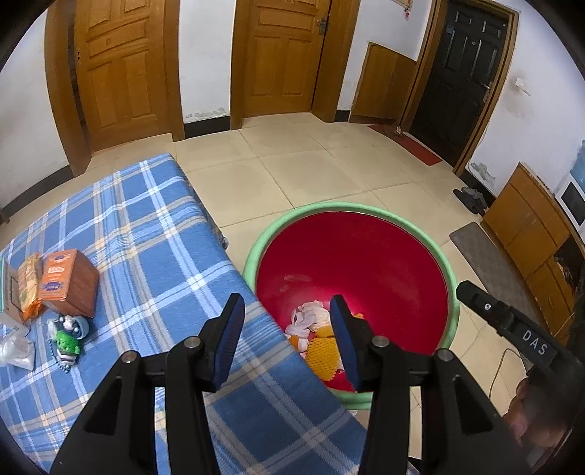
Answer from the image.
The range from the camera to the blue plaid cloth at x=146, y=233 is 0.7 ft.
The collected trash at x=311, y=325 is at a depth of 1.3 ft.
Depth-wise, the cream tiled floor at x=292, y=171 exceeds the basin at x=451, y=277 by 3.5 ft.
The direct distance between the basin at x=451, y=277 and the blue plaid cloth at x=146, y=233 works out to 1.1 ft.
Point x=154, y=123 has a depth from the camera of 4.5 ft.
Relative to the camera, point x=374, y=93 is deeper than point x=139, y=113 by 1.7 ft.
